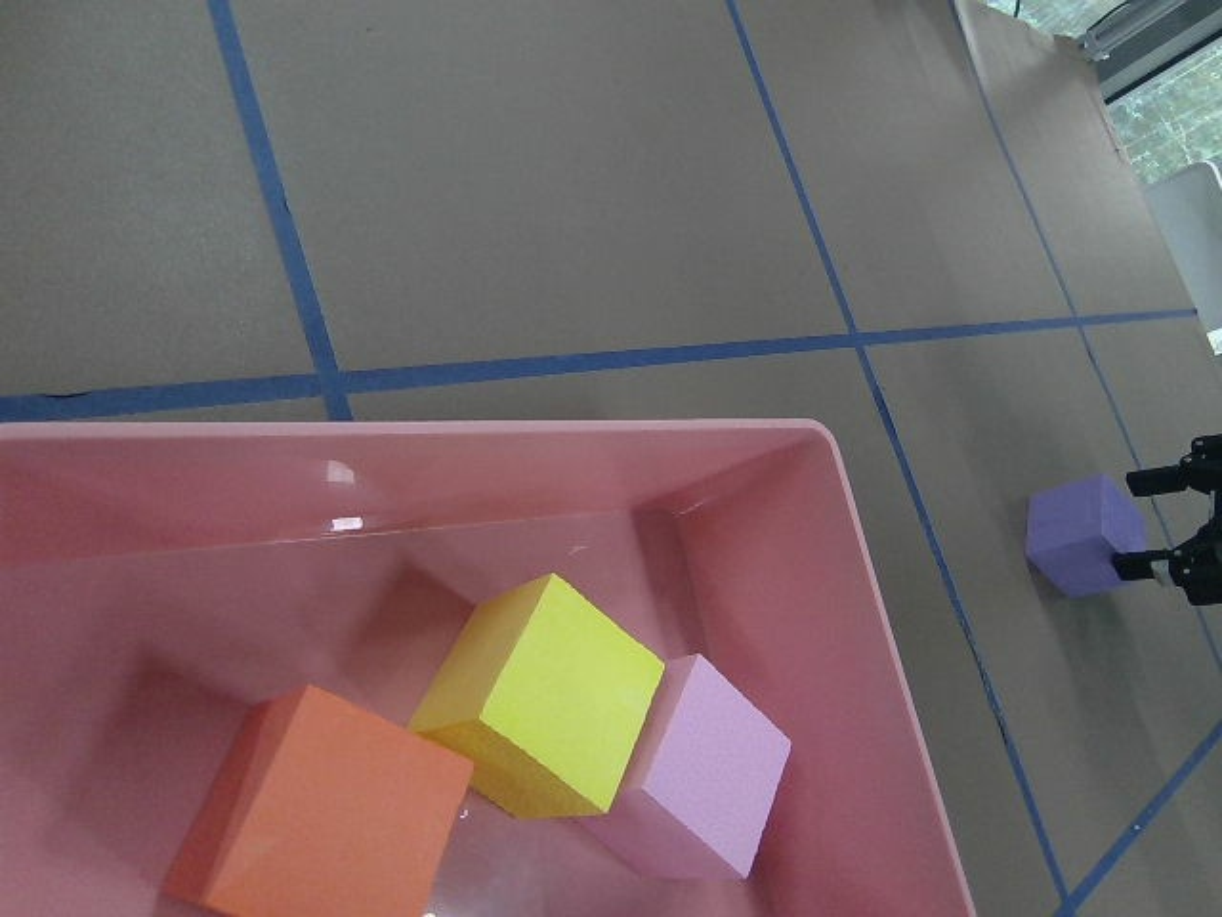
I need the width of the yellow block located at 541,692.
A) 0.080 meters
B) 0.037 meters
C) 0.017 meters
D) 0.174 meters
A)
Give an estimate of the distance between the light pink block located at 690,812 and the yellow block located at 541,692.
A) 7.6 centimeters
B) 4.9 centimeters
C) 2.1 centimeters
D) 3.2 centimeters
A)
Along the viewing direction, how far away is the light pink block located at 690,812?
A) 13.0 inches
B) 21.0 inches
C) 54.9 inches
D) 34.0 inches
A)
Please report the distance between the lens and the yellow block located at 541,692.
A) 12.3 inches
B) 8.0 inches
A)
